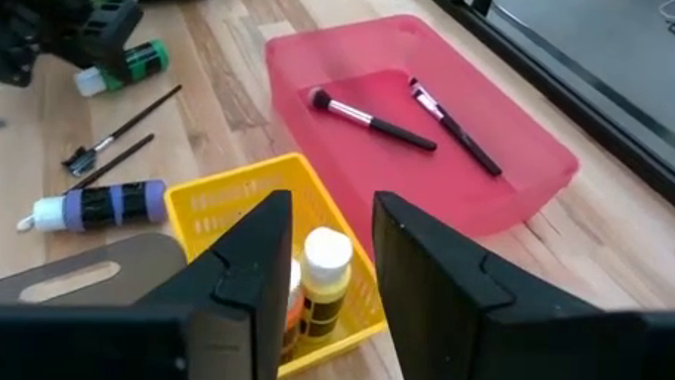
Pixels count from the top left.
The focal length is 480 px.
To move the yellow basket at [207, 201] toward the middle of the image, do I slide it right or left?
right
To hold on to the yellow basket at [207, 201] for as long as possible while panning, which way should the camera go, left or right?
left
